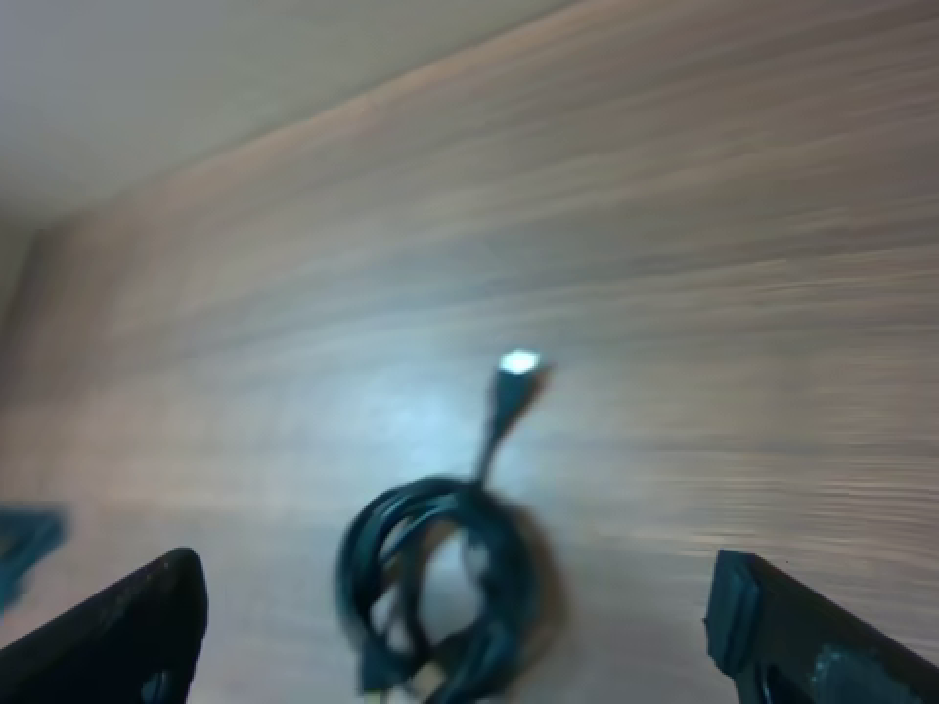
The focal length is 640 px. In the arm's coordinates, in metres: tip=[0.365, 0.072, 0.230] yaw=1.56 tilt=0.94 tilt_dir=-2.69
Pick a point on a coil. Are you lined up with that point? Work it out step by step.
Coil: at (445, 577)
Spot straight below the gripper: (745, 599)
Gap right in the image ≈ -0.166 m
Gap up in the image ≈ 0.012 m
Image right, in the arm's axes = (cos(yaw), sin(yaw)) = (cos(1.56), sin(1.56)) = (0.011, 1.000)
Image up, in the arm's axes = (-sin(yaw), cos(yaw)) = (-1.000, 0.011)
Move = gap right × image right + gap up × image up = -0.166 × (0.011, 1.000) + 0.012 × (-1.000, 0.011) = (-0.014, -0.166) m
New position = tip + move = (0.365, 0.072) + (-0.014, -0.166) = (0.351, -0.094) m
Length of the move = √((-0.014)² + (-0.166)²) = 0.167 m
Lined up (within 0.02 m)? 0.167 ≥ 0.02, so no
